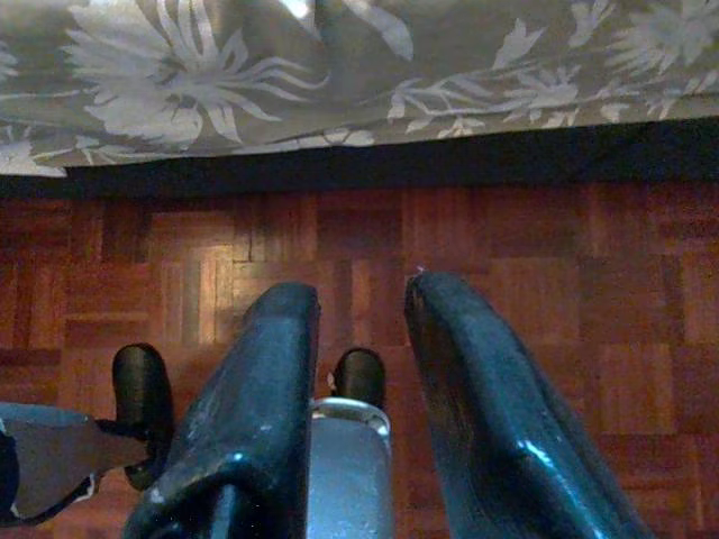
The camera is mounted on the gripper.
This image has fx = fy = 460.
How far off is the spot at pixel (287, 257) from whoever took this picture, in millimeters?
690
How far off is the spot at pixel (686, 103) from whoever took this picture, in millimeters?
421
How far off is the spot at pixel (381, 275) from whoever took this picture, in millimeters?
683
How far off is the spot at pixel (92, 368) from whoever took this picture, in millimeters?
698
